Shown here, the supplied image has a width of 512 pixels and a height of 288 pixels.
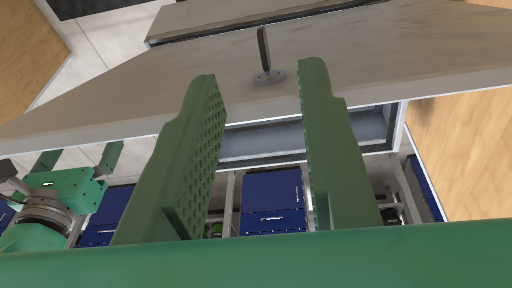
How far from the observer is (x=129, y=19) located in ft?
4.924

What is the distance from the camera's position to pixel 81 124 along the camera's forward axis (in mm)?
209

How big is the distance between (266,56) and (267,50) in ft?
0.037

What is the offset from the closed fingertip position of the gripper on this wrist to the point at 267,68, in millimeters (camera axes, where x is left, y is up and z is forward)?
(-5, 17, 57)

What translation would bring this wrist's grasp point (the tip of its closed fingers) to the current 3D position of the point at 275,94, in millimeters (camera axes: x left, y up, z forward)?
(-10, -2, 44)

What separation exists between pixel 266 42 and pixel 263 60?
17 millimetres

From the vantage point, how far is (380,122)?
2.625ft

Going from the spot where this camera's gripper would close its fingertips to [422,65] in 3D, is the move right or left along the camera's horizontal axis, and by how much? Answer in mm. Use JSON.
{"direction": "right", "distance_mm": 97}

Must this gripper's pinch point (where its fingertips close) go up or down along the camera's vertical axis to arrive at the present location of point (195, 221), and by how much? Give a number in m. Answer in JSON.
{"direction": "down", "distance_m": 0.055}

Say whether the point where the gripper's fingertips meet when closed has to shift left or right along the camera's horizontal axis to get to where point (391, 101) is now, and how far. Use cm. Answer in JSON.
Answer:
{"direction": "right", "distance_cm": 7.6}

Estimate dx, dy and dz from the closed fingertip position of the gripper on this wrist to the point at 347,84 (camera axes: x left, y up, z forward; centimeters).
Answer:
(-5.1, 0.2, 3.5)

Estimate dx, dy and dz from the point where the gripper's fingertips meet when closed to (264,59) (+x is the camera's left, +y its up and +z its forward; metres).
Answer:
(-0.003, 0.022, 0.054)

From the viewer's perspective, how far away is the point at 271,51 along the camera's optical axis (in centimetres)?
30.4

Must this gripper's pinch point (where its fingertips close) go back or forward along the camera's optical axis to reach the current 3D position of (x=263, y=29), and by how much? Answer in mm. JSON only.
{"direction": "forward", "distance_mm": 53}

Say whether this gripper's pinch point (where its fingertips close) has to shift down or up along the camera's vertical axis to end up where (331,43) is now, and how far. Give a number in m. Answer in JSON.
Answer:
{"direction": "up", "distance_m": 0.061}

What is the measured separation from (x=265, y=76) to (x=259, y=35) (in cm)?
2.8

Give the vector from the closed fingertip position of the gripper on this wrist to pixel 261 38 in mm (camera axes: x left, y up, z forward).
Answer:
(-1, 34, 48)

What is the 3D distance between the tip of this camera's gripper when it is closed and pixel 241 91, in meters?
0.064

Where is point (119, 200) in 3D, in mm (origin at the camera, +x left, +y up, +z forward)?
(1080, -447, 2412)

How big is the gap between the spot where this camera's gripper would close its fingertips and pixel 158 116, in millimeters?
85
